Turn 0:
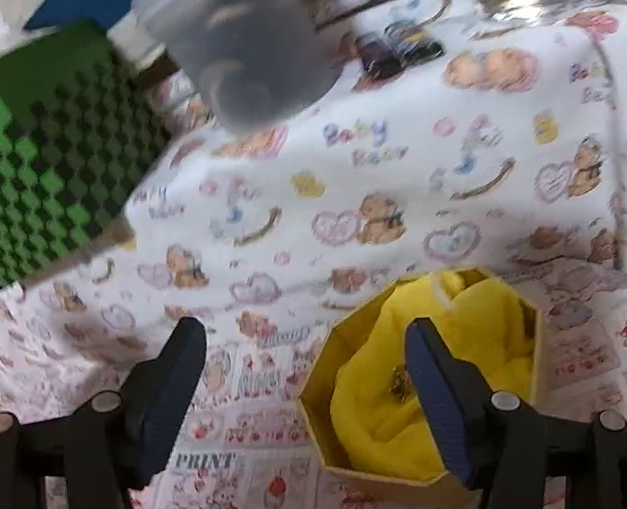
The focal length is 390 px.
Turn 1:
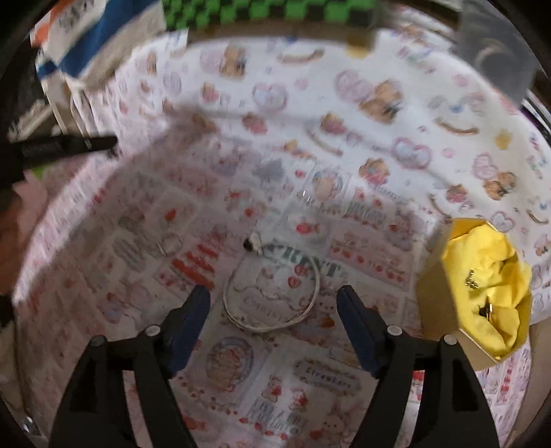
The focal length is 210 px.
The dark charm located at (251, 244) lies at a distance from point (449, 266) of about 5.8 inches.
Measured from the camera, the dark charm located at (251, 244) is 6.0 inches away.
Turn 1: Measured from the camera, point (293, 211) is 6.7 inches away.
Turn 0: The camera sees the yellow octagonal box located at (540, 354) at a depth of 5.6 inches.
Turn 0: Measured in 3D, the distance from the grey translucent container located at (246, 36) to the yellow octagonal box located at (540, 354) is 8.1 inches.
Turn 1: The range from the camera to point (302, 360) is 4.3 inches.
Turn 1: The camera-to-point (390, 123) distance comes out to 5.1 inches.
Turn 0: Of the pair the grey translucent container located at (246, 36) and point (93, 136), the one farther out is point (93, 136).
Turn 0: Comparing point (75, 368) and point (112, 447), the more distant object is point (75, 368).
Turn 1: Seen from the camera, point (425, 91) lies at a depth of 3.7 inches.
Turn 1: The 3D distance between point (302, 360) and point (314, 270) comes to 2.4 inches.
